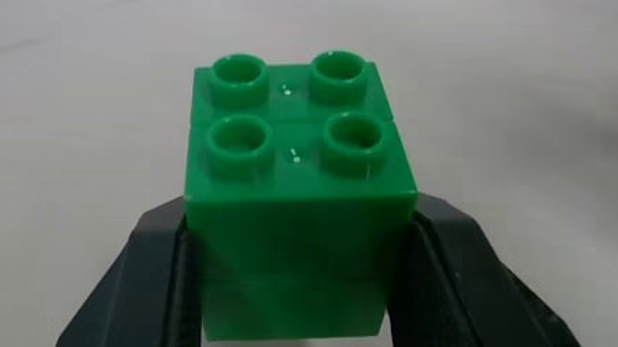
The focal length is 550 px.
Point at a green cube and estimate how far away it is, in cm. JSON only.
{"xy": [299, 193], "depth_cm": 7.6}
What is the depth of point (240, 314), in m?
0.096
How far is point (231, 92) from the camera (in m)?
0.089
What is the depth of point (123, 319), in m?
0.064
